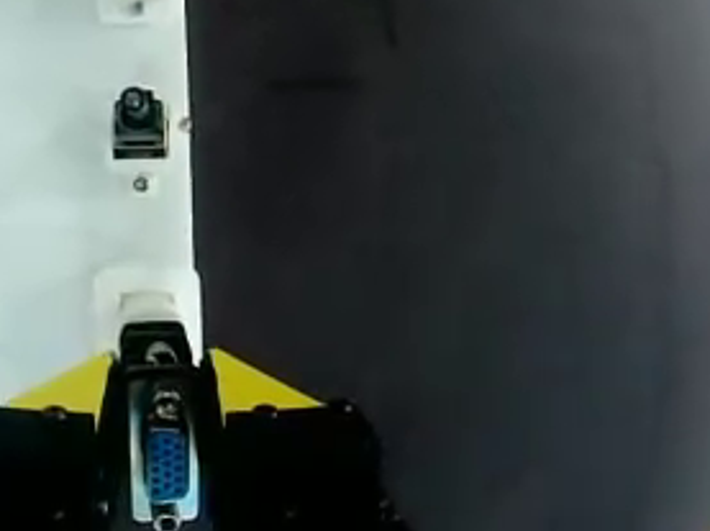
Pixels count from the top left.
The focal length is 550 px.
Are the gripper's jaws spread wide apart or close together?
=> Close together
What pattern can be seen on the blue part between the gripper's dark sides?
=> Honeycomb
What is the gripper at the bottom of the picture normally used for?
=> It is used for grasping and holding objects.
Say the depth of the small black socket @ (142, 116). In cm, please. Use a full sentence.
=> The distance between the camera and the small black socket @ (142, 116) comes out to 14.4 cm.
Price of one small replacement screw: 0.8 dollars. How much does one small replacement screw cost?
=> One small replacement screw costs 0.8 dollars.
closer one? the board @ (14, 29) / the blue-faced multi-pin plug @ (160, 470)
Use a full sentence.
=> Of the two, the board @ (14, 29) and the blue-faced multi-pin plug @ (160, 470), the one nearest the camera is the blue-faced multi-pin plug.
